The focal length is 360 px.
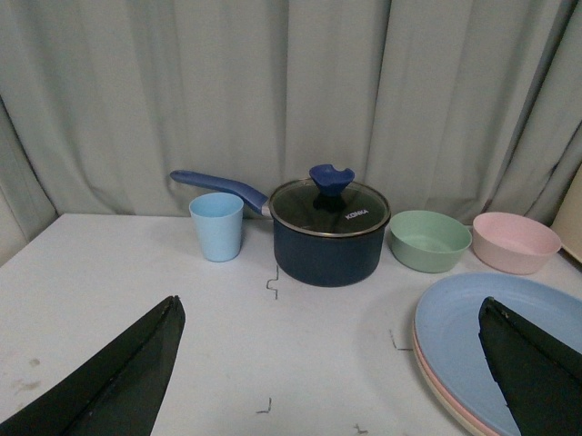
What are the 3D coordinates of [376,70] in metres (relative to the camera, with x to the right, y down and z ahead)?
(0.117, -0.208, 0.490)

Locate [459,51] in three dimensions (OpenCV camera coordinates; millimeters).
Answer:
(221, -225, 470)

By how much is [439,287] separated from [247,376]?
25.4cm

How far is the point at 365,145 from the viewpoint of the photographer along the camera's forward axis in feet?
1.806

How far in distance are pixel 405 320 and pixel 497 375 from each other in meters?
0.379

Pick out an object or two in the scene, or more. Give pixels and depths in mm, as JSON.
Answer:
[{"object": "cream-beige plate", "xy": [436, 390], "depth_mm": 341}]

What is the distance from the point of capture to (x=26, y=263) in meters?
0.535

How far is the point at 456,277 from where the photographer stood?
46.3 centimetres

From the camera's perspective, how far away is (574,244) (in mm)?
561

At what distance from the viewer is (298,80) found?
1.618ft

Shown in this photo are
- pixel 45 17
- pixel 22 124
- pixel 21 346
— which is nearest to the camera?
pixel 21 346

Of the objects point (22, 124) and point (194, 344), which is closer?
point (194, 344)

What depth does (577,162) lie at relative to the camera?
0.557 meters

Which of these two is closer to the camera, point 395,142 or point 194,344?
point 194,344

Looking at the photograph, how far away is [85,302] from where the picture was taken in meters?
0.472

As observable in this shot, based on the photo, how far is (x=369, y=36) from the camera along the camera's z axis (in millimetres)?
463

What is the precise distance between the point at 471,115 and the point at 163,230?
51.8 centimetres

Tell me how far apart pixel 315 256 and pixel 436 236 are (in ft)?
0.785
